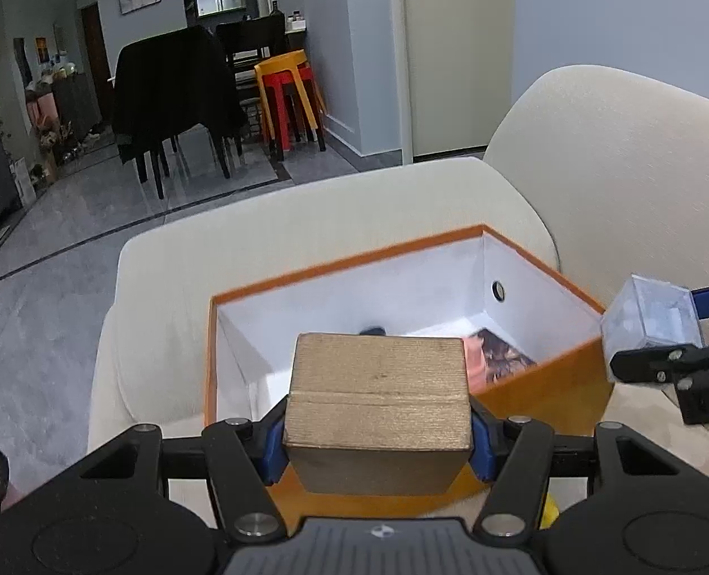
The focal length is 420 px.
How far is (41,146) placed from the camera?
3271 mm

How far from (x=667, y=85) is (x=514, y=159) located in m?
0.270

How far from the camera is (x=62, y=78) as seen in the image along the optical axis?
354.0cm

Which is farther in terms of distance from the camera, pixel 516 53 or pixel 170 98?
pixel 170 98

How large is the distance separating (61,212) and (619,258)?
2912mm

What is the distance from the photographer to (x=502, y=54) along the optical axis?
1770 millimetres

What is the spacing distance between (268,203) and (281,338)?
0.765ft

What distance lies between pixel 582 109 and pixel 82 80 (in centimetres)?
537.7

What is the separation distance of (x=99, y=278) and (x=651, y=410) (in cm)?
171.3

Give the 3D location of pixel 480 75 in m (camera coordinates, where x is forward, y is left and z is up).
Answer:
(1.817, -0.600, 1.049)

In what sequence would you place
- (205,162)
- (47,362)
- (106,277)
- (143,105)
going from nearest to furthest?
(47,362) < (106,277) < (143,105) < (205,162)

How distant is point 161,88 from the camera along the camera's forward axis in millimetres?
1664

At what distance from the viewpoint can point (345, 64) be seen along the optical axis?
5.621 ft

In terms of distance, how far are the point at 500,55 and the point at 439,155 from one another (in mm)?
620

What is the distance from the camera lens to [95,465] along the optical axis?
0.073 m

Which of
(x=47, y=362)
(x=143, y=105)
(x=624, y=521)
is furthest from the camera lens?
(x=143, y=105)

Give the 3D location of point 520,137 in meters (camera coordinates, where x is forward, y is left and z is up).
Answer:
(0.579, -0.249, 0.231)

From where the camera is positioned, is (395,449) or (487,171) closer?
(395,449)

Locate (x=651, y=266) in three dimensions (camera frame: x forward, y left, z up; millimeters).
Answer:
(378, -323, 26)

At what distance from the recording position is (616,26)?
50.1cm

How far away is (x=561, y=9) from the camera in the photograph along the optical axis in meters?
0.610

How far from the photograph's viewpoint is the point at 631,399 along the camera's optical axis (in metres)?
0.334

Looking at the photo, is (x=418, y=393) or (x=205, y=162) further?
(x=205, y=162)
